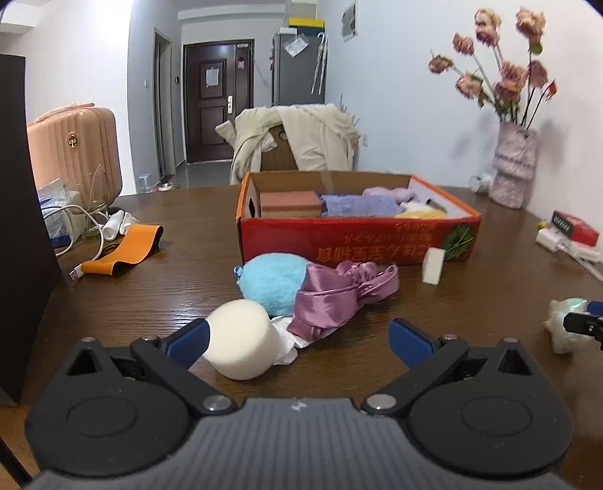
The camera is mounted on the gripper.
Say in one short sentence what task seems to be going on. The gripper seems to be moving soft items between the table and the open box.
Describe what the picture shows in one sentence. A robot's gripper with two dark fingers faces a wooden table holding a red open box, a shiny purple cloth, a fuzzy blue item and a round white object, with a vase of flowers and a door further back.
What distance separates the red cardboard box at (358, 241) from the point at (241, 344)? Around 19.3 cm, point to point.
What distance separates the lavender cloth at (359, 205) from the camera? I'd say 43.7 cm.
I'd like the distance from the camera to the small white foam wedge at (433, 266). The depth is 32.2 cm.
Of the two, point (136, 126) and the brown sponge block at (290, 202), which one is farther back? Farther: point (136, 126)
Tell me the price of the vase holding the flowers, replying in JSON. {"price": null, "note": "can't tell from the photo"}
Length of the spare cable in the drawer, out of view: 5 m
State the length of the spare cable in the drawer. 5 m
